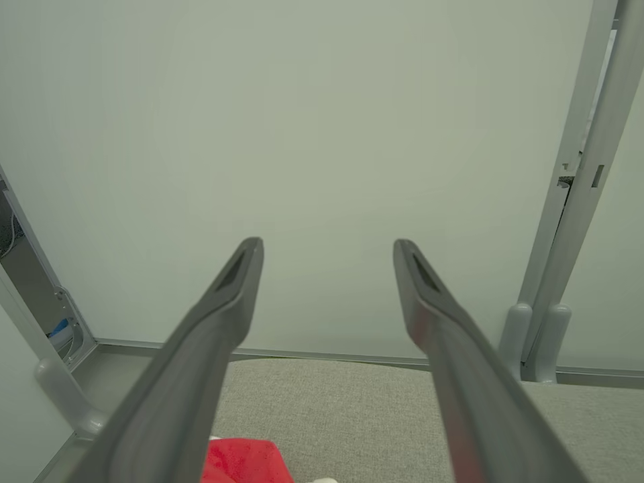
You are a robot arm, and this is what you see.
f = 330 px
am i right that the point at 100,328 is further from camera than the point at 25,61
Write 1 for yes and 0 for no.
1
Say how far the point at 491,227 is from the point at 94,124. Answer in a sentence.
I get 27in.
I want to know how far the point at 337,52 is from the camera. Tell me briefly.
Roughly 17in from the viewpoint.
How far back from the lens is the point at 491,227? Answer in a sentence.
It's about 20in away.
